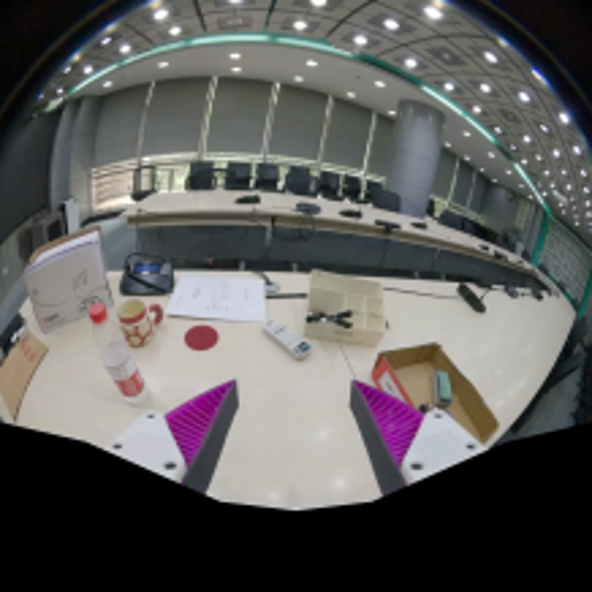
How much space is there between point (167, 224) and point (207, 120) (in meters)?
3.625

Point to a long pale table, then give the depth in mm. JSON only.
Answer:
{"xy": [291, 373], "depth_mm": 521}

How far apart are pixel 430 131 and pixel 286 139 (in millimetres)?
3073

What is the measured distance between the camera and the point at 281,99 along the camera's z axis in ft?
12.293

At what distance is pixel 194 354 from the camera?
20.25 inches

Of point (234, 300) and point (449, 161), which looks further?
point (449, 161)

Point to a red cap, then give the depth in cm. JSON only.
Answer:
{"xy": [99, 313], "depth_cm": 26.0}

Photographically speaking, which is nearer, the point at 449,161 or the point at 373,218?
the point at 373,218

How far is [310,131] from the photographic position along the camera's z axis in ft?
14.576

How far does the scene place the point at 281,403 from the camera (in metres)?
0.448

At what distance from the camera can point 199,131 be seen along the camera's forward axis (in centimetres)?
359.2

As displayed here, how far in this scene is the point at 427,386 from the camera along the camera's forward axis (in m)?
0.520

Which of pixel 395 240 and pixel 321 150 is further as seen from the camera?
pixel 321 150

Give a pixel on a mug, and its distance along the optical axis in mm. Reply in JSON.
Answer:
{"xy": [139, 324], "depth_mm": 462}

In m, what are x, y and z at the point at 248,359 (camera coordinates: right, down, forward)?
(-0.111, 0.149, 0.533)

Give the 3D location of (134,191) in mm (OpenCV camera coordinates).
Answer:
(-3277, -2109, 3597)

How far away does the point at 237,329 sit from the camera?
2.016 ft

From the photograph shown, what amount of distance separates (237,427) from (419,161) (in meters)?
4.733

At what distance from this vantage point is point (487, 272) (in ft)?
10.257

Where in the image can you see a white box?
(66, 275)

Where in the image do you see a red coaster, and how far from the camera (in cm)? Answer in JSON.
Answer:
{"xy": [202, 338], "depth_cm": 56.2}

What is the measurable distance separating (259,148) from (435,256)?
4063 millimetres

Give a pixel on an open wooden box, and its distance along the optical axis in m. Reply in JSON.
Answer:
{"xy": [427, 389], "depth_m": 0.512}
